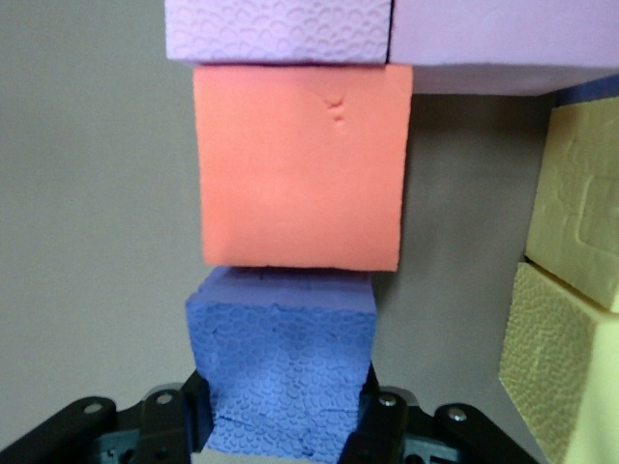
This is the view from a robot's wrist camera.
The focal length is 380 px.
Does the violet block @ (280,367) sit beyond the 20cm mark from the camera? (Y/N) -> N
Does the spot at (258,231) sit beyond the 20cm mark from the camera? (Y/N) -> N
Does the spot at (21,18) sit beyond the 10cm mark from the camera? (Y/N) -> Y
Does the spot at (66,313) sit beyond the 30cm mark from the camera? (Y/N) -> N
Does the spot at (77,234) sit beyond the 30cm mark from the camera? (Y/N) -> N
